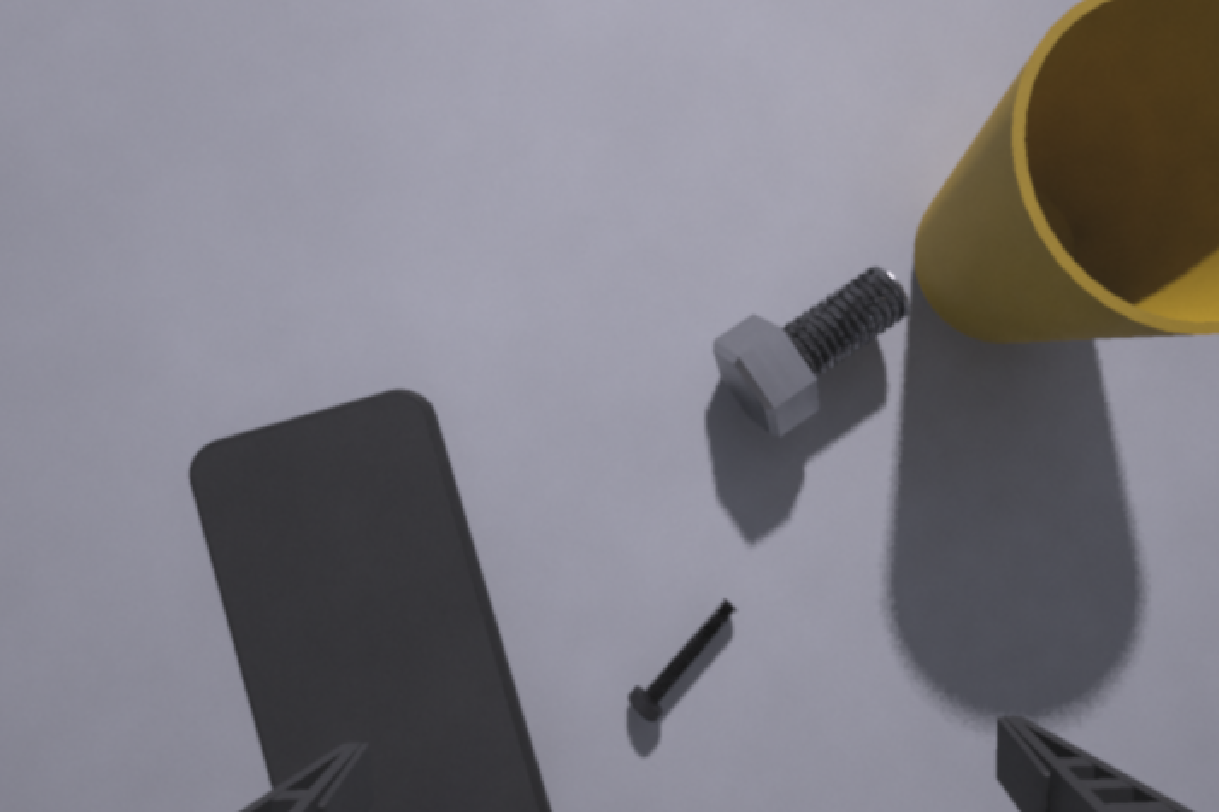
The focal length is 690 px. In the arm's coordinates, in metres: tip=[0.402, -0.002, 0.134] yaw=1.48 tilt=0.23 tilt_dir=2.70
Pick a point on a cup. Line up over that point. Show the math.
Cup: at (1146, 180)
Going straight down, the gripper lands at: (656, 620)
Offset right in the image ≈ 0.151 m
Offset up in the image ≈ 0.130 m
Image right, in the arm's axes = (cos(yaw), sin(yaw)) = (cos(1.48), sin(1.48)) = (0.091, 0.996)
Image up, in the arm's axes = (-sin(yaw), cos(yaw)) = (-0.996, 0.091)
Move = offset right × image right + offset up × image up = 0.151 × (0.091, 0.996) + 0.130 × (-0.996, 0.091) = (-0.116, 0.162) m
Target = tip + move = (0.402, -0.002) + (-0.116, 0.162) = (0.286, 0.160) m
Length of the move = √((-0.116)² + 0.162²) = 0.199 m
Lined up to begin with (within 0.02 m)? 0.199 ≥ 0.02, so no
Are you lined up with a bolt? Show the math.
Bolt: at (677, 665)
Going straight down, the gripper lands at: (656, 620)
Offset right in the image ≈ 0.005 m
Offset up in the image ≈ -0.012 m
Image right, in the arm's axes = (cos(yaw), sin(yaw)) = (cos(1.48), sin(1.48)) = (0.091, 0.996)
Image up, in the arm's axes = (-sin(yaw), cos(yaw)) = (-0.996, 0.091)
Move = offset right × image right + offset up × image up = 0.005 × (0.091, 0.996) + (-0.012) × (-0.996, 0.091) = (0.012, 0.004) m
Target = tip + move = (0.402, -0.002) + (0.012, 0.004) = (0.414, 0.002) m
Length of the move = √(0.012² + 0.004²) = 0.013 m
Lined up (within 0.02 m)? 0.013 < 0.02, so yes
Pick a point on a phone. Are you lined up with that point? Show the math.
Phone: at (366, 607)
Going straight down, the gripper lands at: (656, 620)
Offset right in the image ≈ -0.085 m
Offset up in the image ≈ 0.010 m
Image right, in the arm's axes = (cos(yaw), sin(yaw)) = (cos(1.48), sin(1.48)) = (0.091, 0.996)
Image up, in the arm's axes = (-sin(yaw), cos(yaw)) = (-0.996, 0.091)
Move = offset right × image right + offset up × image up = -0.085 × (0.091, 0.996) + 0.010 × (-0.996, 0.091) = (-0.018, -0.084) m
Target = tip + move = (0.402, -0.002) + (-0.018, -0.084) = (0.384, -0.086) m
Length of the move = √((-0.018)² + (-0.084)²) = 0.086 m
Lined up (within 0.02 m)? 0.086 ≥ 0.02, so no
